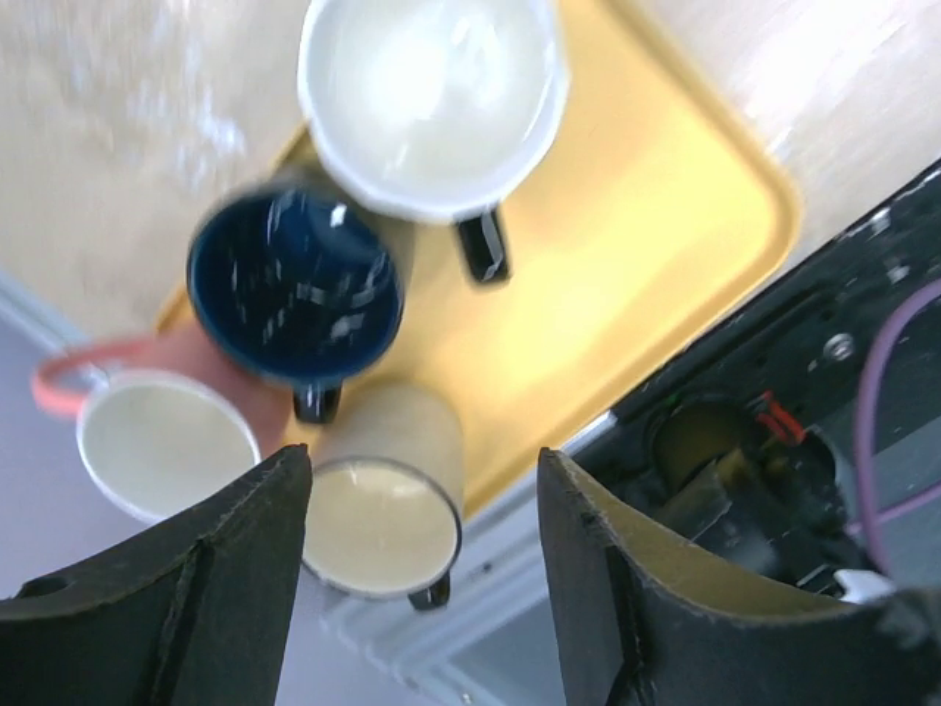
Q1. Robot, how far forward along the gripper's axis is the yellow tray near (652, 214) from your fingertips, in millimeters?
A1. Close to 189 millimeters.

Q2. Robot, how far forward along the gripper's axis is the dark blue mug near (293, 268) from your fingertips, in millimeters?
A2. Close to 175 millimeters.

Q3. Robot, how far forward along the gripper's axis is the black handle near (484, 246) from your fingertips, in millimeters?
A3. Close to 107 millimeters.

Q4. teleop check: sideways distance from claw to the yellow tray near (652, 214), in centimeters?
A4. Just about 10.9 centimeters right.

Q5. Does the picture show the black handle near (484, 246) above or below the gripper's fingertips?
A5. In the picture, the black handle near (484, 246) is above the gripper's fingertips.

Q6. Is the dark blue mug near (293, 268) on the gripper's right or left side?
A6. Hmm, left.

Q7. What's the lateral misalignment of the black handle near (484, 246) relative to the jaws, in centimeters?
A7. About 1.9 centimeters right, I think.

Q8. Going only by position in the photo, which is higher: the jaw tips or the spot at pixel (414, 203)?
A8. The spot at pixel (414, 203) is higher in the photo.

